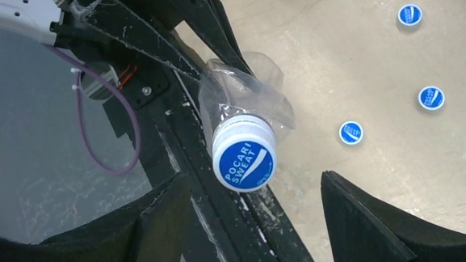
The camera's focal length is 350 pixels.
Taking max over x of the image's centre point and the blue cap @ (432,96), which would be picked, the object or the centre?
Answer: the object
Say the blue cap @ (432,96) is blown leftward. Does it drift toward the edge or the middle of the image?
Answer: the middle
